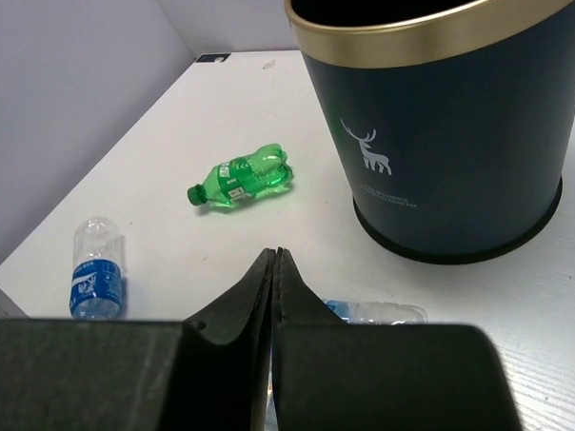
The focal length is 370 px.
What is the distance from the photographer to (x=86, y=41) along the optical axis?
80.1 centimetres

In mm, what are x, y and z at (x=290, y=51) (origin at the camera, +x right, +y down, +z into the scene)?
(7, -354, 805)

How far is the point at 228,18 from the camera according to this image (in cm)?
83.8

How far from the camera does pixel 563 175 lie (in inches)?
15.83

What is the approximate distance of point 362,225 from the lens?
457 mm

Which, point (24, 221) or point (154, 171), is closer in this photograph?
point (154, 171)

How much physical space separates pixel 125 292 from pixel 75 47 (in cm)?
56.7

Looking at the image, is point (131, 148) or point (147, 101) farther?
point (147, 101)

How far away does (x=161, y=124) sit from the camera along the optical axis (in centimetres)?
82.7

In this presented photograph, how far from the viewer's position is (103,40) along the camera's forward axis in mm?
828

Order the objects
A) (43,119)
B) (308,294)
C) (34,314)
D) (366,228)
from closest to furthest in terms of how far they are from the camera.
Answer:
(308,294), (366,228), (34,314), (43,119)

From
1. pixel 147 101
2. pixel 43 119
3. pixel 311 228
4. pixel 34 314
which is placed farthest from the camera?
pixel 147 101

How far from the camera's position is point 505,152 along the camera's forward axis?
0.916ft

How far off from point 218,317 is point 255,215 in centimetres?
46.3

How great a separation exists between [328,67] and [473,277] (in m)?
0.25

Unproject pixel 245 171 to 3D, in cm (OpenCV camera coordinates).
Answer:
(-6.0, -6.2, 53.2)

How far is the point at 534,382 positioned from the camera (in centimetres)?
30.1

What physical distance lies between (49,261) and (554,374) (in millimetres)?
753

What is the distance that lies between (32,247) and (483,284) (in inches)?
30.52

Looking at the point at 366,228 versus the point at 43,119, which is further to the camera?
the point at 43,119

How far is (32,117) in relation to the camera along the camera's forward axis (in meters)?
0.75

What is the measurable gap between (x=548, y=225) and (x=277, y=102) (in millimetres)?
490

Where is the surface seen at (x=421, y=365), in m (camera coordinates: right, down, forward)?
(0.011, 0.013, 0.031)
